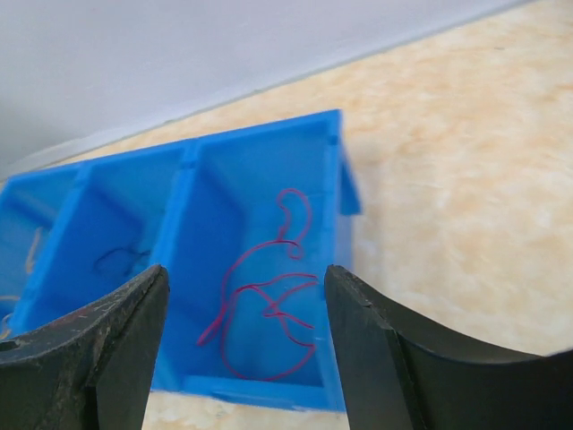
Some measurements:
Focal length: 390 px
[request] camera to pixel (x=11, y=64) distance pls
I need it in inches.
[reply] Roughly 22.5in from the viewpoint.
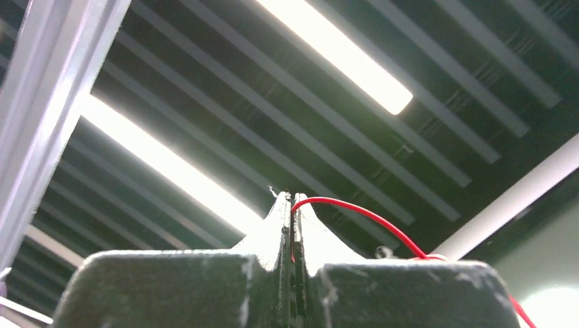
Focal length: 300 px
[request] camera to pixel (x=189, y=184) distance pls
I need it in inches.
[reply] Roughly 63.0in from the viewpoint.
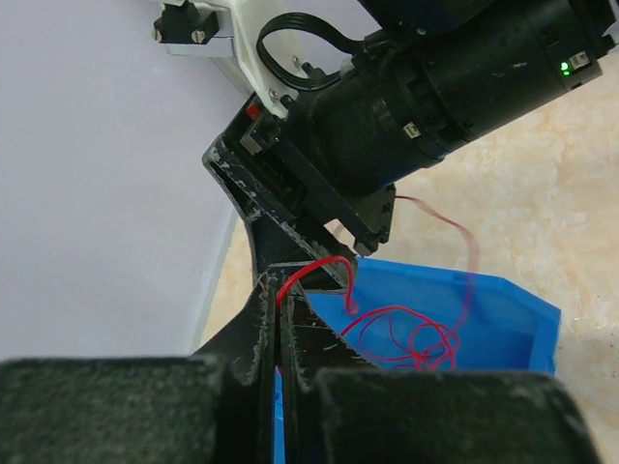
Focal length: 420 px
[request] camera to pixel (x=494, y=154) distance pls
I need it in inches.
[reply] Roughly 20.2in from the viewpoint.
